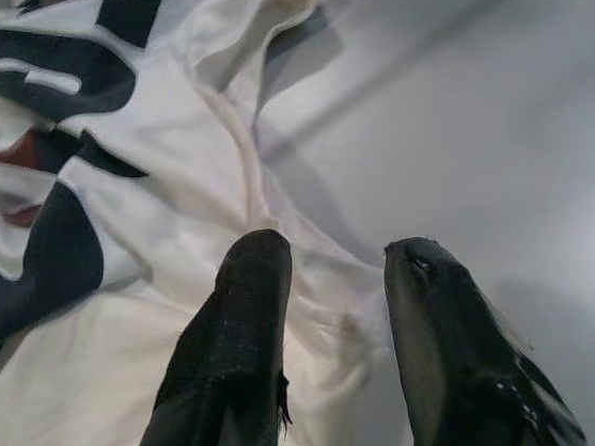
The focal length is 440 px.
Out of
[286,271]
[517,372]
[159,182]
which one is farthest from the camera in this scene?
[159,182]

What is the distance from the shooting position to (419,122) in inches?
7.50

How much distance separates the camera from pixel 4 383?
169mm

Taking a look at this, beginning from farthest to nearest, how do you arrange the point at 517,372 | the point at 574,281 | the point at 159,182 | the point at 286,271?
the point at 159,182
the point at 574,281
the point at 286,271
the point at 517,372

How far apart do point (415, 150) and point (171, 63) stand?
0.457ft

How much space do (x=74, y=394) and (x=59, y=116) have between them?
0.13 metres

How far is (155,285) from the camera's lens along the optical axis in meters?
0.18

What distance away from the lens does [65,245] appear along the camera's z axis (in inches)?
6.86

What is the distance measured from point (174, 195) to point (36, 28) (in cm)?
12.9

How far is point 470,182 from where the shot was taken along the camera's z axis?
0.560ft

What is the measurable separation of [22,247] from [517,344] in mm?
187

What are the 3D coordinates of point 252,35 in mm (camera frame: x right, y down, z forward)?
(-24, -101, 234)

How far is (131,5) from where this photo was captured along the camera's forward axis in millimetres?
243

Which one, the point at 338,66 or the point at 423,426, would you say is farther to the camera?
the point at 338,66

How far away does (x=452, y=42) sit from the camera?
0.668 feet

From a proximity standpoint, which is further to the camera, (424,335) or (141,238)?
(141,238)

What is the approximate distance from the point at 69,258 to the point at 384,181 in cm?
13.1

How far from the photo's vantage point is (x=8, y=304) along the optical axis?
0.17 metres

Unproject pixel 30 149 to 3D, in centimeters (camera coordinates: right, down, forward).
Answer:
(-13.0, -3.6, 21.0)

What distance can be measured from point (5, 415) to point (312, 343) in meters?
0.12

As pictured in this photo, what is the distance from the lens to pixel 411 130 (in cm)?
19.0

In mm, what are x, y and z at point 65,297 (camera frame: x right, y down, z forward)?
(-90, 29, 169)

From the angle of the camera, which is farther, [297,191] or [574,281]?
[297,191]
